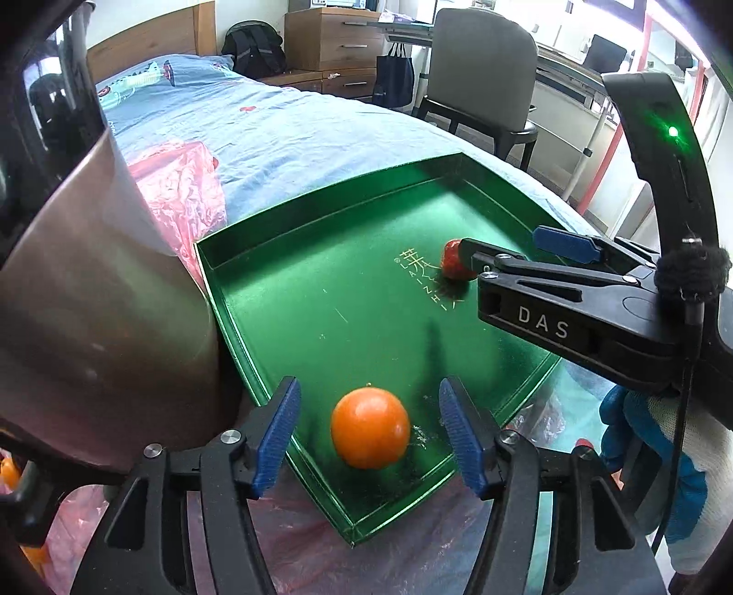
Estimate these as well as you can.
<question>Please report the distance between the lens and the point at column 472, row 304.
[A] 8.0 in
[B] 17.2 in</question>
<answer>A</answer>
<question>Which is the more distant of the point at column 307, row 234 and the point at column 151, row 343?
[A] the point at column 151, row 343
[B] the point at column 307, row 234</question>
<answer>B</answer>
<question>how far is it the point at column 472, row 304 to the point at column 330, row 299
[A] 4.2 in
[B] 2.7 in</question>
<answer>A</answer>
<question>Checking: how far is the point at column 515, row 434 from my camera right now?
[A] 1.9 in
[B] 1.2 in
[C] 2.8 in</question>
<answer>C</answer>
<question>What's the camera depth reading for the point at column 396, row 174?
[A] 4.6 in
[B] 10.1 in</question>
<answer>B</answer>
<question>Given 20 in, is the point at column 330, row 299 nearer the camera than that?
[A] Yes
[B] No</question>
<answer>A</answer>
<question>Depth reading at the point at column 168, row 122?
[A] 9.6 in
[B] 63.0 in
[C] 33.7 in
[D] 18.0 in</question>
<answer>D</answer>
